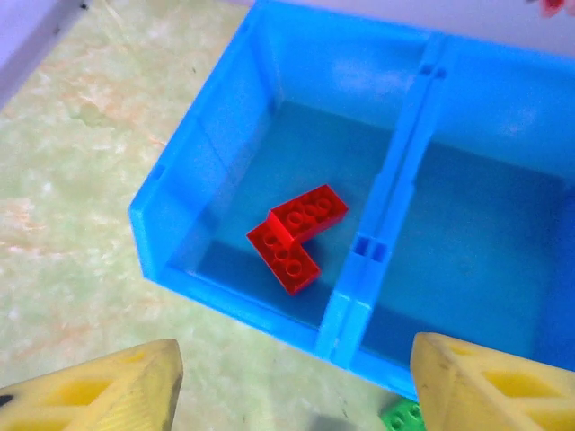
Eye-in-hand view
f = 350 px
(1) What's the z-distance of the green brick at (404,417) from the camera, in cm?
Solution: ~24 centimetres
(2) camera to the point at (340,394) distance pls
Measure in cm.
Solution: ~27 centimetres
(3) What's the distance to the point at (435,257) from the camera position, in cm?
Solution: ~30 centimetres
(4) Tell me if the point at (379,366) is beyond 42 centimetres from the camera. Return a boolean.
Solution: false
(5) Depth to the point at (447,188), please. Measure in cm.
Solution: ~32 centimetres
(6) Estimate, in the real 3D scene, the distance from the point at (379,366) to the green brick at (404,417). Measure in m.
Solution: ~0.05 metres
